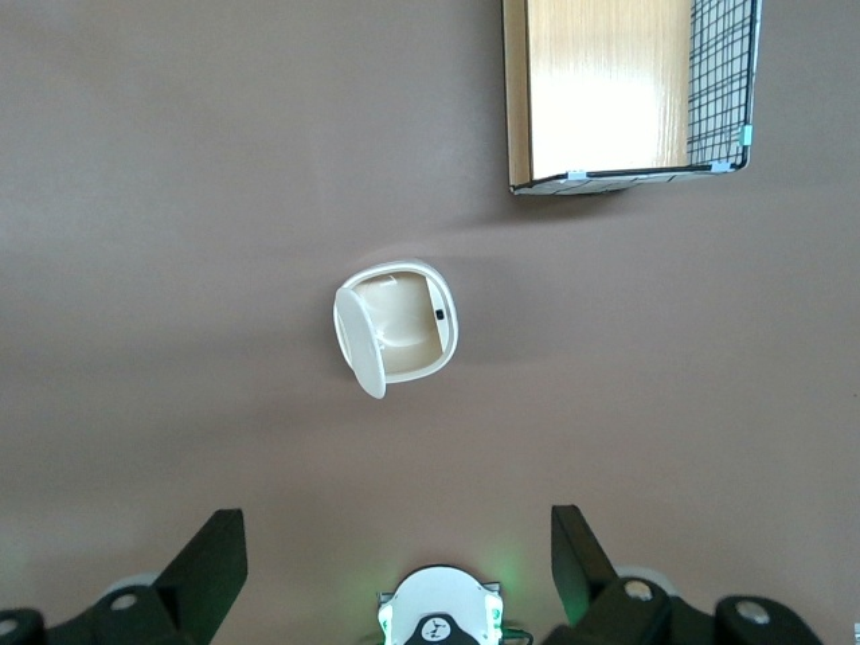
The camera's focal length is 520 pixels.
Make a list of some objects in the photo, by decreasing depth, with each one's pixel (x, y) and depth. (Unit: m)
1. white plastic trash bin: [397, 321], 0.571 m
2. wooden wire mesh box: [602, 96], 0.530 m

